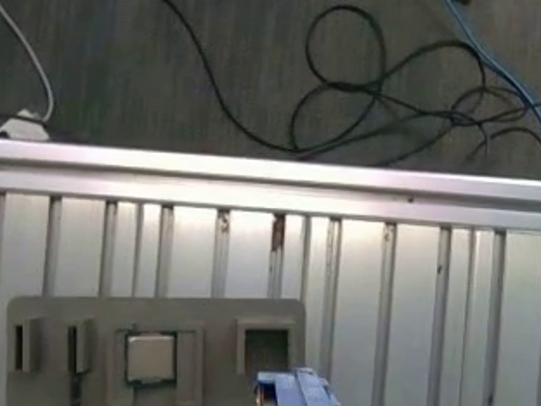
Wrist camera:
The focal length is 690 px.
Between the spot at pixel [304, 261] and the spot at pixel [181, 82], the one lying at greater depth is the spot at pixel [181, 82].
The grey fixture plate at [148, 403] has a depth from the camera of 1.5 ft.
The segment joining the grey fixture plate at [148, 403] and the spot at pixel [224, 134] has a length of 3.1 ft.
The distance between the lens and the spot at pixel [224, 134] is 4.5 ft.
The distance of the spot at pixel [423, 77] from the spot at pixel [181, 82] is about 1.6 ft.
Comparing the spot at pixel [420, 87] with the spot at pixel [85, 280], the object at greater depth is the spot at pixel [420, 87].
